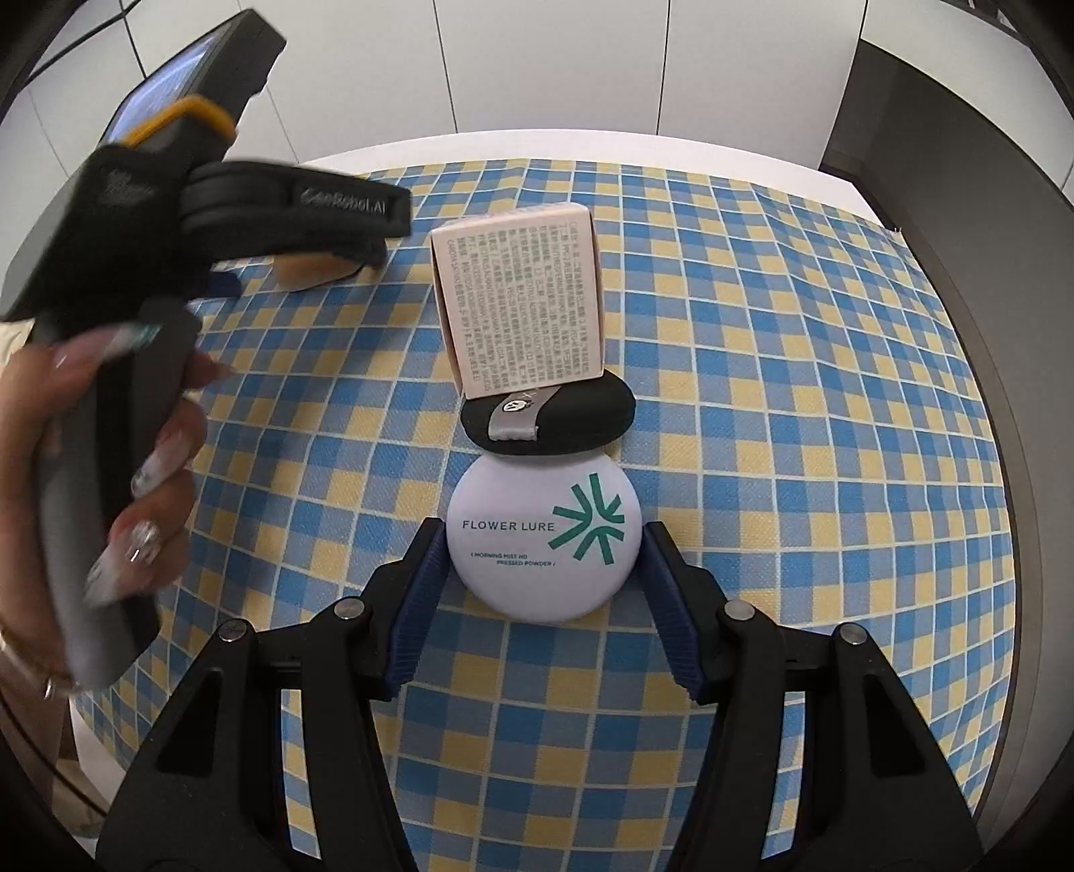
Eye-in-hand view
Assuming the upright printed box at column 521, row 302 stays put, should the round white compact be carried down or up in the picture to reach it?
Up
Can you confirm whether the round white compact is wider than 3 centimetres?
Yes
